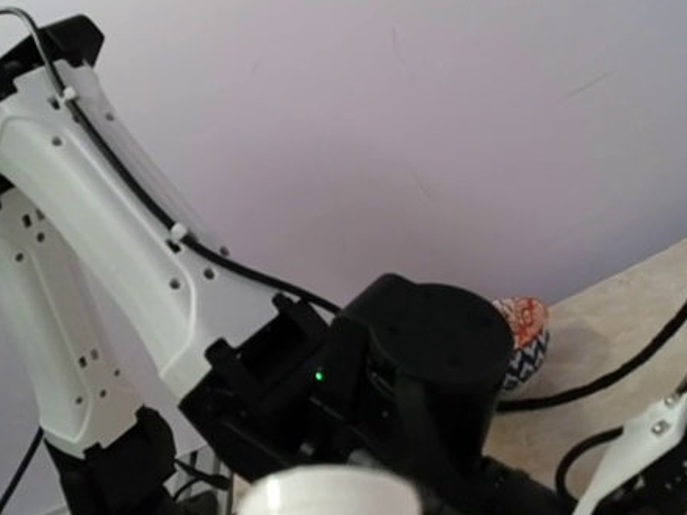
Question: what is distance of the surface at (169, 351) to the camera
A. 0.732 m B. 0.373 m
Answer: B

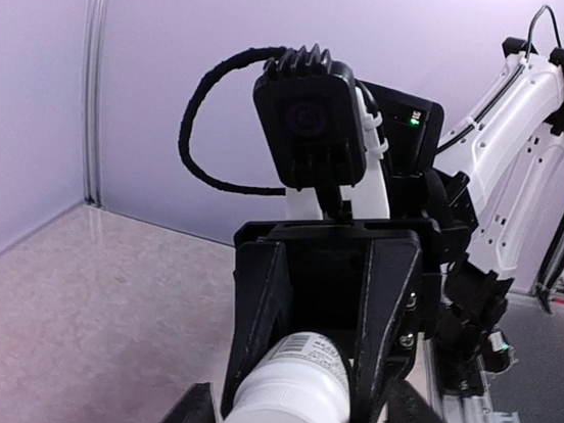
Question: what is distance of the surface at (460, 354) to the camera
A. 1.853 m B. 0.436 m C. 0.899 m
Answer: B

